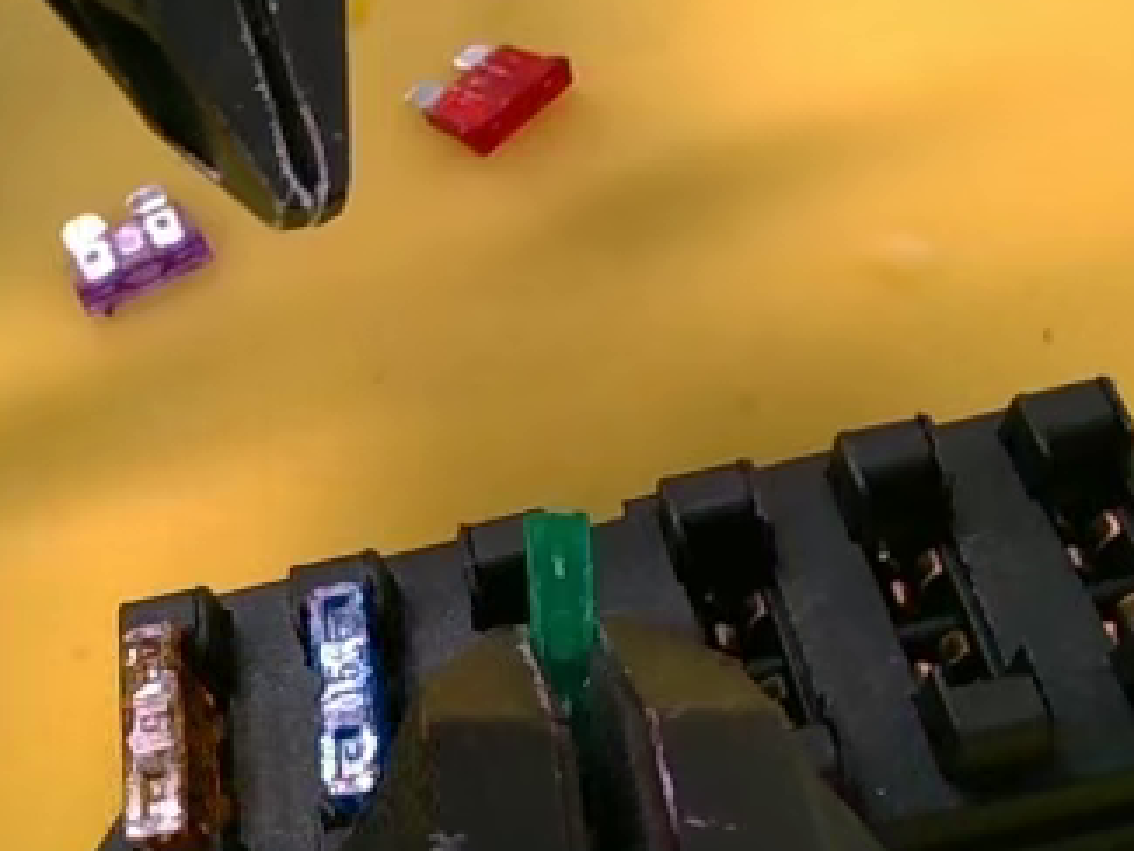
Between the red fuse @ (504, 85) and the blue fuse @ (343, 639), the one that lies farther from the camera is the red fuse.
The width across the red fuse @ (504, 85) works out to 1.8 centimeters.
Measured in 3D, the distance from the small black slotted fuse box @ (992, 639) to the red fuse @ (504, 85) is 11.6 centimeters.
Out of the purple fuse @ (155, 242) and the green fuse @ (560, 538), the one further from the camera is the purple fuse.
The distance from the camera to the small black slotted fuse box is 11.1 centimeters.
